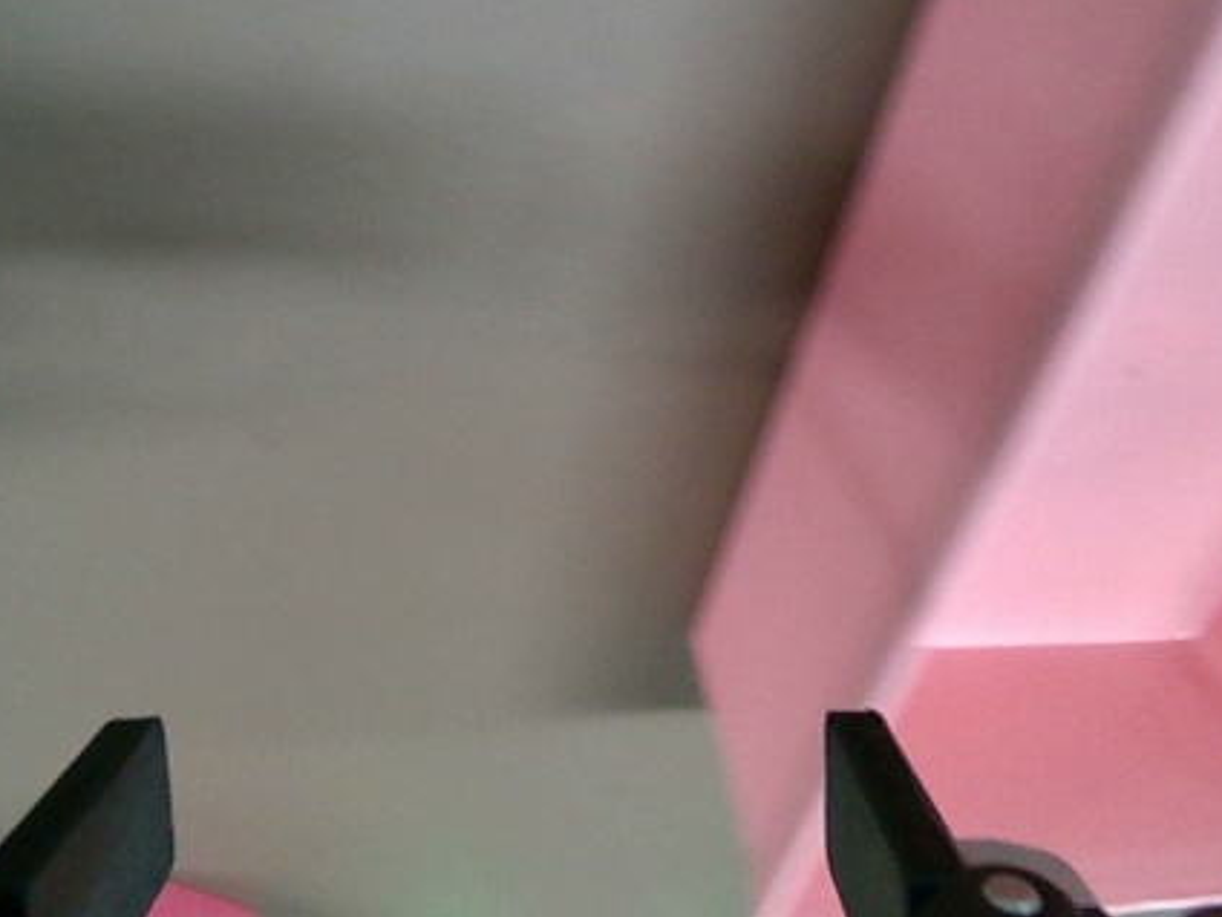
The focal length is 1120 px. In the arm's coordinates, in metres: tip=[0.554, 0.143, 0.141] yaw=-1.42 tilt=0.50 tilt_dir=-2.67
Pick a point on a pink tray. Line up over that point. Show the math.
Pink tray: pixel (1119, 488)
Where the gripper would land: (425, 248)
Error right in the image ≈ 0.231 m
Error up in the image ≈ -0.123 m
Image right, in the arm's axes = (cos(yaw), sin(yaw)) = (cos(-1.42), sin(-1.42)) = (0.150, -0.989)
Image up, in the arm's axes = (-sin(yaw), cos(yaw)) = (0.989, 0.150)
Move = error right * image right + error up * image up = 0.231 * (0.150, -0.989) + (-0.123) * (0.989, 0.150) = (-0.087, -0.247) m
Goal = tip + move = (0.554, 0.143) + (-0.087, -0.247) = (0.467, -0.104) m
Distance to move = sqrt((-0.087)^2 + (-0.247)^2) = 0.262 m
Lined up to begin with (within 0.02 m)? 0.262 >= 0.02, so no
